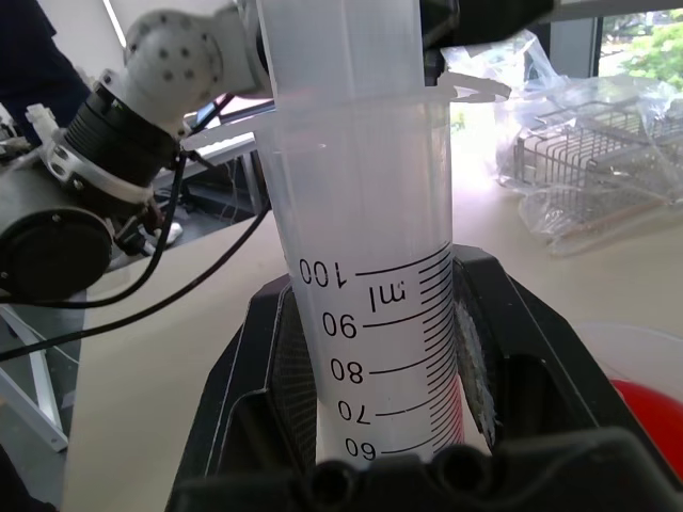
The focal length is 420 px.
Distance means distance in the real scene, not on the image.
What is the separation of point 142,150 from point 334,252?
21.6 cm

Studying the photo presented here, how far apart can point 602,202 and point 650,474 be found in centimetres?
45.0

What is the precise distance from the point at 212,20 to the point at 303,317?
215 mm

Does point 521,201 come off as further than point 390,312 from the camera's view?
Yes

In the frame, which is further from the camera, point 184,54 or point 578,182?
point 578,182

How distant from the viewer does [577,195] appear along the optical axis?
1.437ft

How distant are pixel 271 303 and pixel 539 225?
0.442 m

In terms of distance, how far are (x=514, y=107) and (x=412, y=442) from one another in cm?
57.6

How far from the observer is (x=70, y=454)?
1.009 feet

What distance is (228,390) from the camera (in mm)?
62

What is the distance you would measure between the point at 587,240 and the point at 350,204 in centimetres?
44.5

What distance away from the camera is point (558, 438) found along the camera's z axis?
0.058 m

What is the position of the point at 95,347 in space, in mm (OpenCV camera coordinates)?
(-235, 90, 407)

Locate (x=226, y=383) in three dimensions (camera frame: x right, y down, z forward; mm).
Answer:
(-16, 19, 63)

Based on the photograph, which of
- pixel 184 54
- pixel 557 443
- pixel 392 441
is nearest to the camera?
pixel 557 443

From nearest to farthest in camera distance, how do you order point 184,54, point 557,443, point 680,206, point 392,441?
1. point 557,443
2. point 392,441
3. point 184,54
4. point 680,206

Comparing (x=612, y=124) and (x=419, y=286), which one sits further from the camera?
(x=612, y=124)

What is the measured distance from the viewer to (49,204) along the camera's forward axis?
22.4 centimetres

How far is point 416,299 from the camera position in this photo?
2.90 inches

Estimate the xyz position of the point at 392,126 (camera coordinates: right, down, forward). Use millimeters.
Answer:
(9, -20, 66)

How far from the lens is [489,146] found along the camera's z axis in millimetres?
571

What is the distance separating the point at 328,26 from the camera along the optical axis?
0.211 feet

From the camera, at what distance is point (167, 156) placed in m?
0.256
